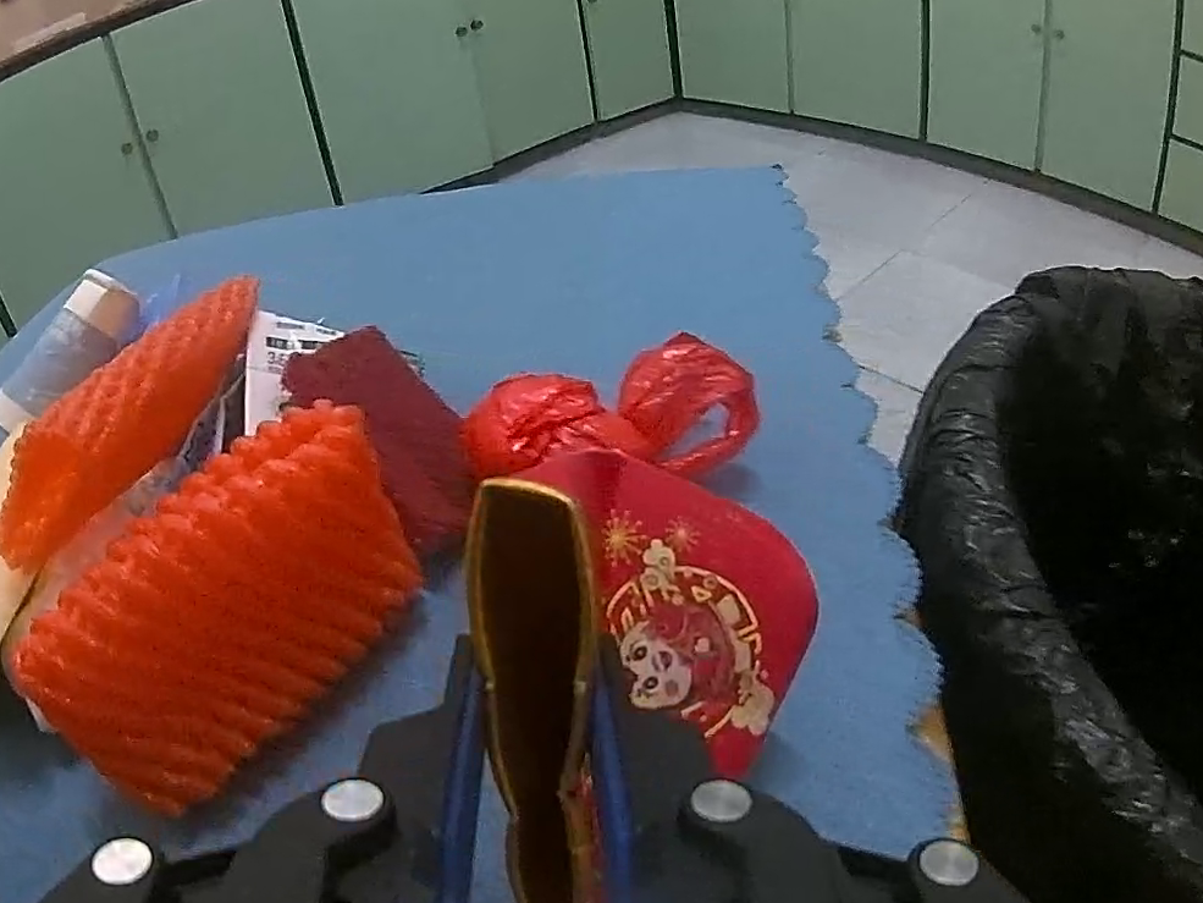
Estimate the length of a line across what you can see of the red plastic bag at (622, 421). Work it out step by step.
Physical size ≈ 9.3 cm
Edges: (470, 461), (753, 387)
Size in the image = √((753 - 470)² + (461 - 387)²) = 293 px
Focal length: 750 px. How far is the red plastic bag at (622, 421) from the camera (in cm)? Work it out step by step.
Depth = focal length × physical size / size in the image = 750 × 9.3 / 293 = 23.8 cm
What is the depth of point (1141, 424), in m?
0.280
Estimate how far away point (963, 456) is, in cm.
20.8
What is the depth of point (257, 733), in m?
0.181
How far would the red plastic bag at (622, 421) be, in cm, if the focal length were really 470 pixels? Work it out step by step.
Depth = focal length × physical size / size in the image = 470 × 9.3 / 293 = 14.9 cm
